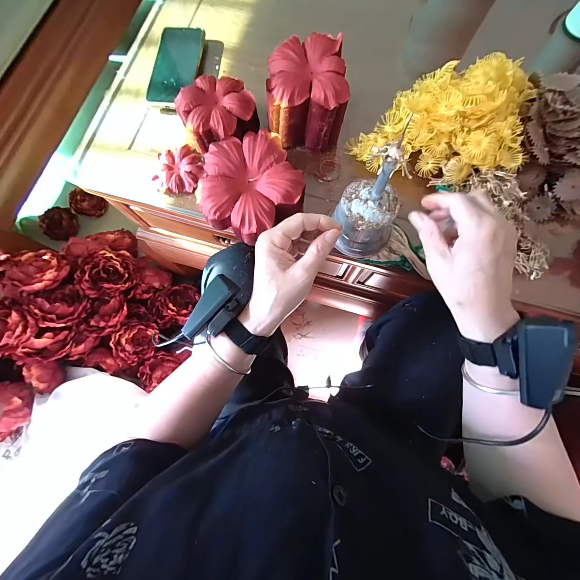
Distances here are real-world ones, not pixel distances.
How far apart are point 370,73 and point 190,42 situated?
46.9 cm

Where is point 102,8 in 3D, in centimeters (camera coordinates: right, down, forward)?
(-52.3, -78.7, 76.1)

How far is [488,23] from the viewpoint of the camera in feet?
1.892

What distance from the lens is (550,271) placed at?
0.424 m

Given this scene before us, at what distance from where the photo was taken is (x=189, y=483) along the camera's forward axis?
0.200m

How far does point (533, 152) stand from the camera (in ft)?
1.136

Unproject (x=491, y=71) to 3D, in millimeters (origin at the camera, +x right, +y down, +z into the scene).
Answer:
(251, -272, 339)

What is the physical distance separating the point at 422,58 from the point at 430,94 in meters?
0.459

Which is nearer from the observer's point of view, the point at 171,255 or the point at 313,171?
the point at 313,171

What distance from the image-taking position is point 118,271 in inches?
26.28

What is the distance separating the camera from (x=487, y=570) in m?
0.162

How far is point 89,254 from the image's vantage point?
2.086 ft

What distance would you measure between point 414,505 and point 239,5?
2.435 feet

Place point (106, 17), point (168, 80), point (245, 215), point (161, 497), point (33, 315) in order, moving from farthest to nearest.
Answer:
1. point (106, 17)
2. point (33, 315)
3. point (168, 80)
4. point (245, 215)
5. point (161, 497)

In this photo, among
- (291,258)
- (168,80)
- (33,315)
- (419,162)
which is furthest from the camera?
(33,315)

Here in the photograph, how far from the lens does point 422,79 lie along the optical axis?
1.272ft

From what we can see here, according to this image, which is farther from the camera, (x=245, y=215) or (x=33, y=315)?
(x=33, y=315)

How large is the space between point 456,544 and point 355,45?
0.897 metres

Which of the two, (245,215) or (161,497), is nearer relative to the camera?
(161,497)

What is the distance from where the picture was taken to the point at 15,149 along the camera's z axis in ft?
2.151

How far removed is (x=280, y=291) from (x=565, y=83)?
1.481 ft

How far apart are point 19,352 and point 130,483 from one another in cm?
58.3

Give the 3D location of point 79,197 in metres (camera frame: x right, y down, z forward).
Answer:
(-0.707, -0.309, 0.917)
